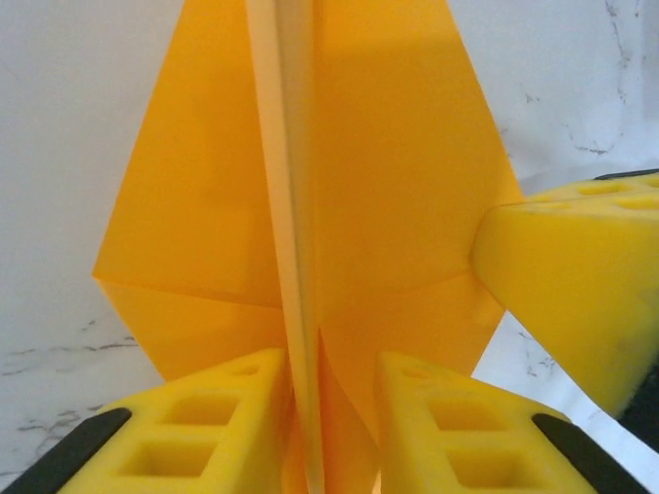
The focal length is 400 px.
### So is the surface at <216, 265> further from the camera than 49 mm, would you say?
yep

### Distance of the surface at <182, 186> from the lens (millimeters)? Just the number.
82

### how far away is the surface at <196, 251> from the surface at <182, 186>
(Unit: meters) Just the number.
0.014

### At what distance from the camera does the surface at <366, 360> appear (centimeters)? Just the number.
9.5

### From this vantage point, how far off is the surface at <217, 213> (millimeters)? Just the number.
83

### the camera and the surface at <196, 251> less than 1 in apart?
nope

